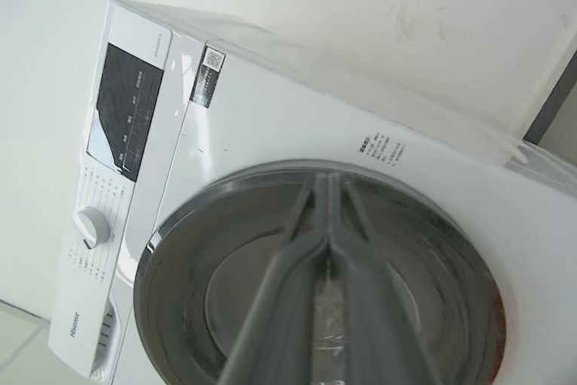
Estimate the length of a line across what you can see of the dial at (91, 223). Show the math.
Actual size: about 5.5 cm
Edges: (83, 208), (102, 243)
Apparent size = sqrt((102 - 83)^2 + (243 - 208)^2) = 40 px
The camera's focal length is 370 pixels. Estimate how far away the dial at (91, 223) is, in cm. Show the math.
Depth = focal length * actual size / apparent size = 370 * 5.5 / 40 = 50.9 cm
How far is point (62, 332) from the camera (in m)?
0.60
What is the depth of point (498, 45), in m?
0.93
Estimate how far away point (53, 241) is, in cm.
127.7
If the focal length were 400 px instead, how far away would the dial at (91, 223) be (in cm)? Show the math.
Depth = focal length * actual size / apparent size = 400 * 5.5 / 40 = 55.0 cm
